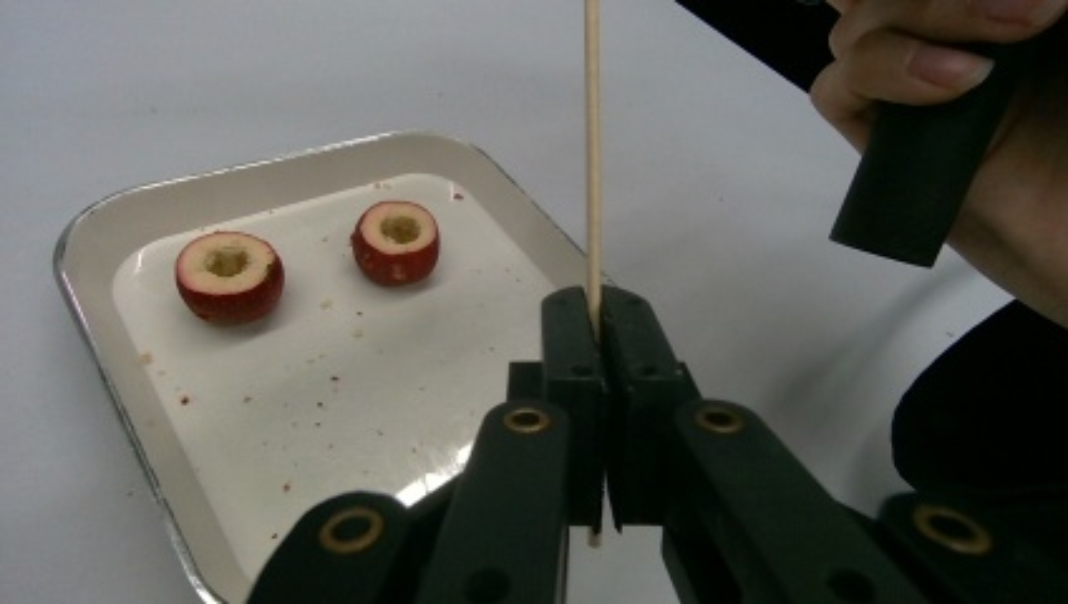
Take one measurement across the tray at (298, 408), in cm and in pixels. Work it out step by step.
Actual span ≈ 15.0 cm
Edge pixels: (123, 422), (558, 230)
Apparent span = √((558 - 123)² + (422 - 230)²) = 475 px
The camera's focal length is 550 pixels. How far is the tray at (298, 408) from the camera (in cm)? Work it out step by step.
Depth = focal length × actual span / apparent span = 550 × 15.0 / 475 = 17.4 cm
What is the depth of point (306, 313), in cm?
18.1
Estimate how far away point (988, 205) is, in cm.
13.8
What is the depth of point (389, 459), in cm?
15.8
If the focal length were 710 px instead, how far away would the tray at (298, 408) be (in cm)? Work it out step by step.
Depth = focal length × actual span / apparent span = 710 × 15.0 / 475 = 22.4 cm
